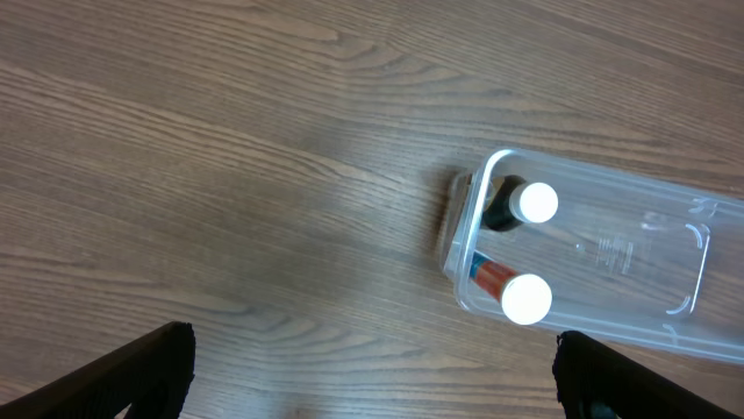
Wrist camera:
> Figure out whether the container at pixel (634, 254) lies left or right of the hand. Answer in a sentence.
For alignment with the container at pixel (634, 254), the direction of travel is right.
> Compute the distance along the gripper's forward axis from the finger tips to the container at pixel (634, 254). Answer in a sentence.
Measured along the approach axis, the fingertips are short of the container at pixel (634, 254) by 27.3 cm.
